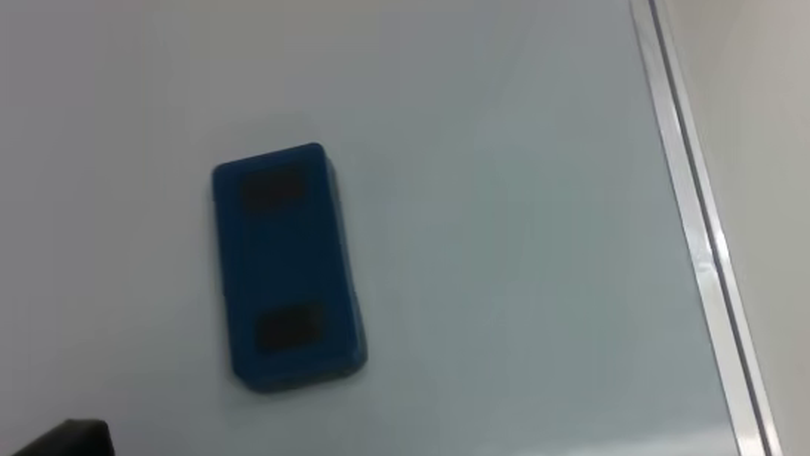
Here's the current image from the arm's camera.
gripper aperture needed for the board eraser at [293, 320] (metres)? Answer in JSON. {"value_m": 0.056}
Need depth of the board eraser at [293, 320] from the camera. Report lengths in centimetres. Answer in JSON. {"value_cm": 39.1}
